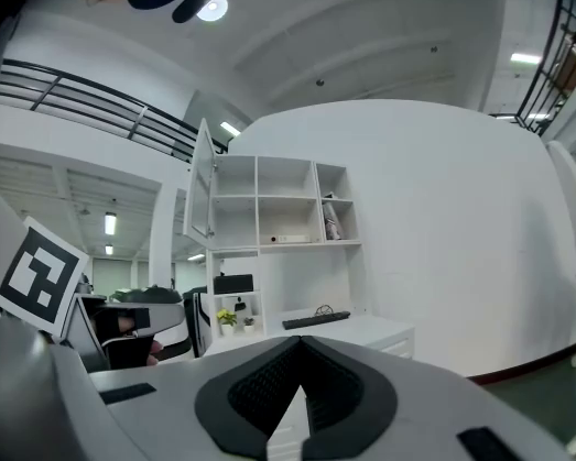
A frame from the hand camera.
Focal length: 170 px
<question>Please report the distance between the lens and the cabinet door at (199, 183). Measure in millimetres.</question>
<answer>About 779 mm.</answer>
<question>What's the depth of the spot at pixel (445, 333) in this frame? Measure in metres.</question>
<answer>About 0.752 m.</answer>
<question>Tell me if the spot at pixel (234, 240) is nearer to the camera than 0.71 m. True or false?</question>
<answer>False.</answer>
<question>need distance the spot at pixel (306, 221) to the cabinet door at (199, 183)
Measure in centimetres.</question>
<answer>About 80.1 cm.</answer>
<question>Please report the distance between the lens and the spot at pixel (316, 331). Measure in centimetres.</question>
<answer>About 80.7 cm.</answer>
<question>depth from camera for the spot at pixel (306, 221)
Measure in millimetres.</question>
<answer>About 1308 mm.</answer>
